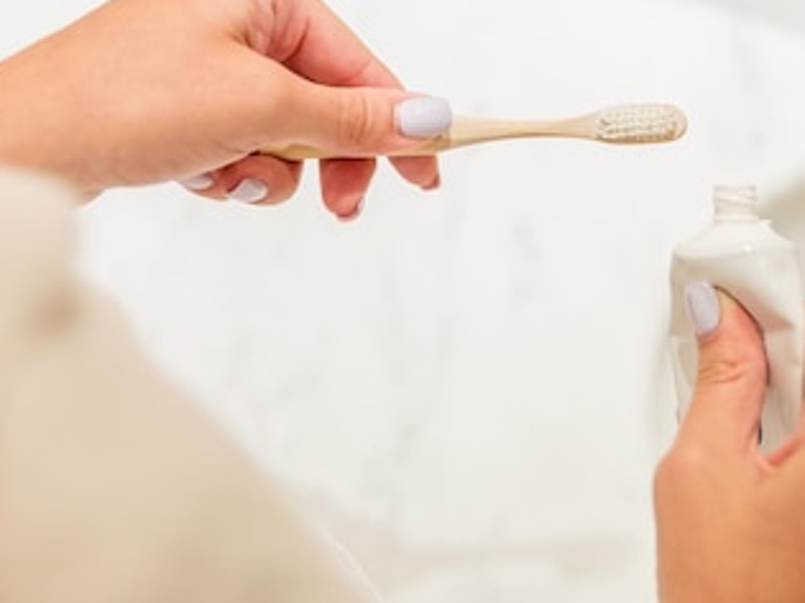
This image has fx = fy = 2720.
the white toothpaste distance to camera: 970 mm
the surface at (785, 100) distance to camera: 1227 mm
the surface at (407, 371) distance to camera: 1149 mm
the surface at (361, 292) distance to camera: 1178 mm
